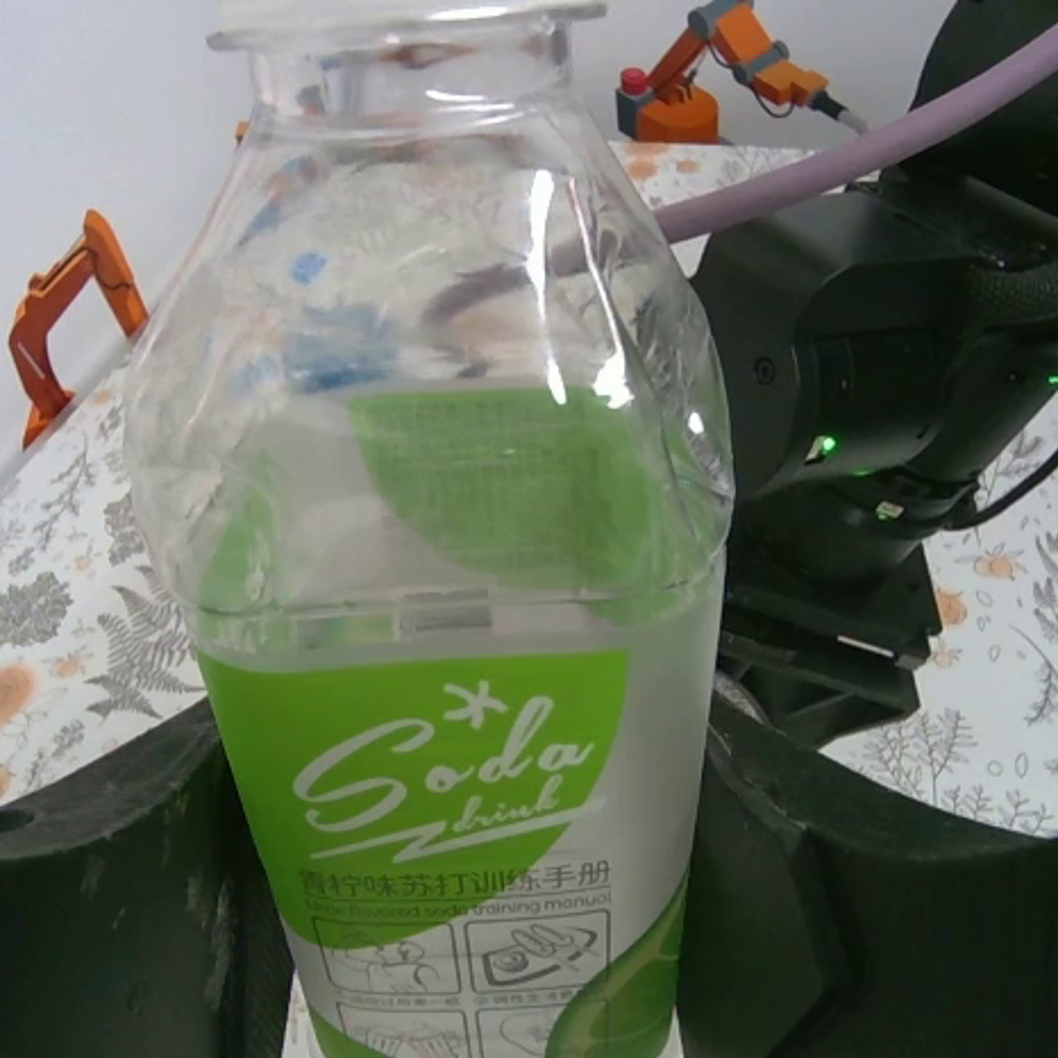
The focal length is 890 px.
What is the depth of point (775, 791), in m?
0.084
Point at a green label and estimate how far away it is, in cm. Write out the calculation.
Location: (380, 773)
Edges: (244, 801), (605, 799)
Size in pixels = sqrt((605 - 244)^2 + (801 - 799)^2) = 361 px
Physical size: about 3.6 cm
Depth = focal length * physical size / size in pixels = 890 * 3.6 / 361 = 8.9 cm
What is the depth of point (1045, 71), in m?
0.177
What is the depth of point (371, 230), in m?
0.076
